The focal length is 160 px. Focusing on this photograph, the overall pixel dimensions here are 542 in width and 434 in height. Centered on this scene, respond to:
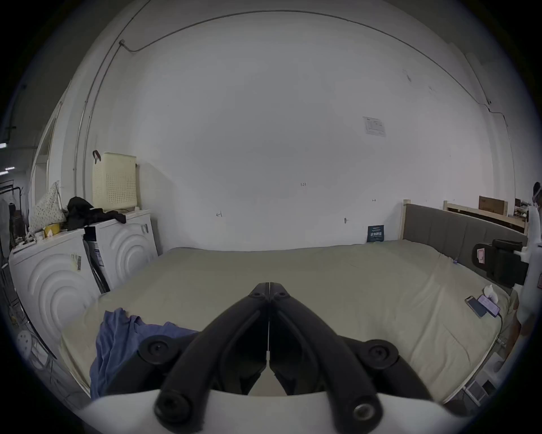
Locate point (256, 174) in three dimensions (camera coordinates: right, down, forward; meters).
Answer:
(-0.109, -0.309, 1.116)

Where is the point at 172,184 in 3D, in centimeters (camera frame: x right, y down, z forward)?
(-80.9, -27.4, 114.0)

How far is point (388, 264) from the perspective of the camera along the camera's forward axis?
73.6cm

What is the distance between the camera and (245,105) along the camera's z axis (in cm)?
102.4

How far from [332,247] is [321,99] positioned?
1.147m

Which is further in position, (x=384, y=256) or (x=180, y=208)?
(x=180, y=208)

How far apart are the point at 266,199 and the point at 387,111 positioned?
1.362 m

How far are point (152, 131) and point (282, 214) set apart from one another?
1389mm

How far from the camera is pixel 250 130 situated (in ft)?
3.481

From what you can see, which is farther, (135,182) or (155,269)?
(135,182)

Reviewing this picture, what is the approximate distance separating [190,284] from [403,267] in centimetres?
112.0

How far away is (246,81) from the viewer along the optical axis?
980 mm

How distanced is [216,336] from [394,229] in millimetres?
1578

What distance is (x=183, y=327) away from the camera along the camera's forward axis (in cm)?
40.4

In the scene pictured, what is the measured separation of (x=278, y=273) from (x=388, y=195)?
43.75 inches

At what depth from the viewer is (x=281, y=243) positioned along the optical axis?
1.194 m

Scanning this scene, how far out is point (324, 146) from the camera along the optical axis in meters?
1.069

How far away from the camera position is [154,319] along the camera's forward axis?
405mm

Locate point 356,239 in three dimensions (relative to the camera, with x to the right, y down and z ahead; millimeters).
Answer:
(689, 175, 1179)

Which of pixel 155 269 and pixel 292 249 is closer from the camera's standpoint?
pixel 155 269

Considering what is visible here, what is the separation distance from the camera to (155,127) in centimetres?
104.8
